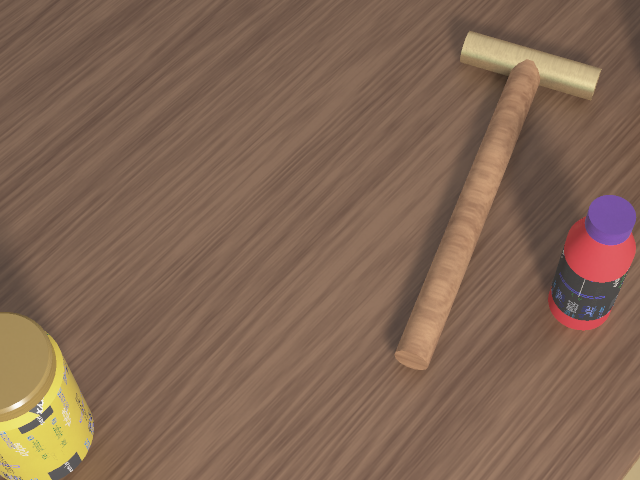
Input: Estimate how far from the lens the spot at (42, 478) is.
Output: 0.740m
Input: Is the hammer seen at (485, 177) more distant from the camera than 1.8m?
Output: nope
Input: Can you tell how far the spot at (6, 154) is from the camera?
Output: 0.898m
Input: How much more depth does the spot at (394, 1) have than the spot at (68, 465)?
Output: 0.229m
